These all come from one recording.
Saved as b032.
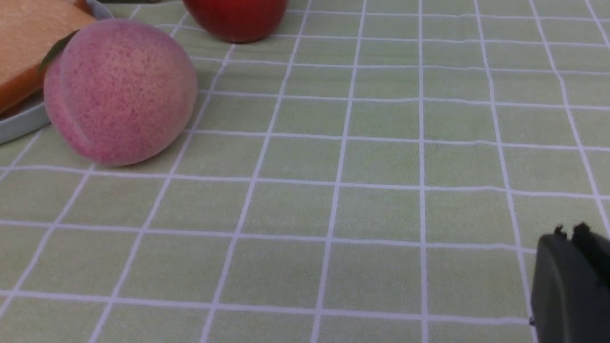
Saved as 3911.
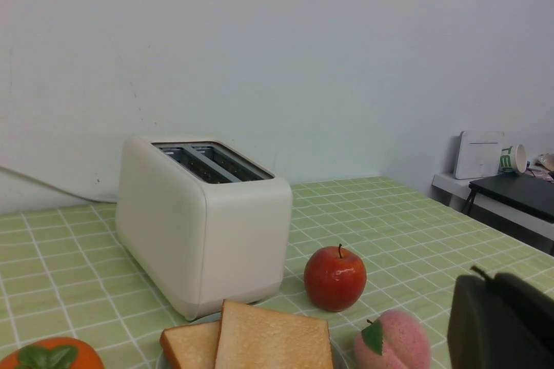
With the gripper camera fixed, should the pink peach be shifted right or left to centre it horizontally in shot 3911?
left
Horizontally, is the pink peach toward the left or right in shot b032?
left
